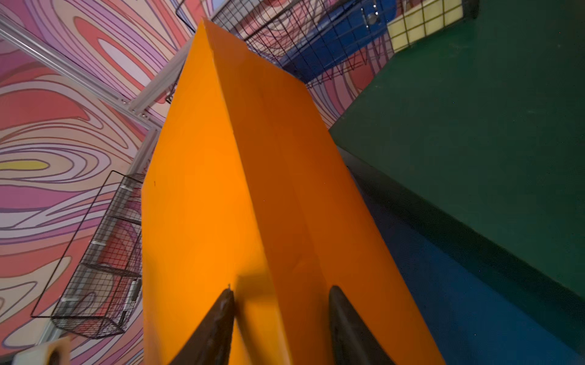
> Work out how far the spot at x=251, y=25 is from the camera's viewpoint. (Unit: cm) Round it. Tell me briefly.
From the lens, the spot at x=251, y=25 is about 39 cm away.
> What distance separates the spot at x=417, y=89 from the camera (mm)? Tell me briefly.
The distance between the lens and the spot at x=417, y=89 is 172 mm.
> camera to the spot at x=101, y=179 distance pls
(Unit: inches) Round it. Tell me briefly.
Relative to the camera, the spot at x=101, y=179 sits at a depth of 23 in.
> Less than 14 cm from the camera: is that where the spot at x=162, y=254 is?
no
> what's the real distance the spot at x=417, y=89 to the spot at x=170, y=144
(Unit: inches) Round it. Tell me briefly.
From the spot at x=417, y=89 to the spot at x=170, y=144 it is 9 in.
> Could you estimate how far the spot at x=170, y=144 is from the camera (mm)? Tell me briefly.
Seen from the camera, the spot at x=170, y=144 lies at a depth of 194 mm.
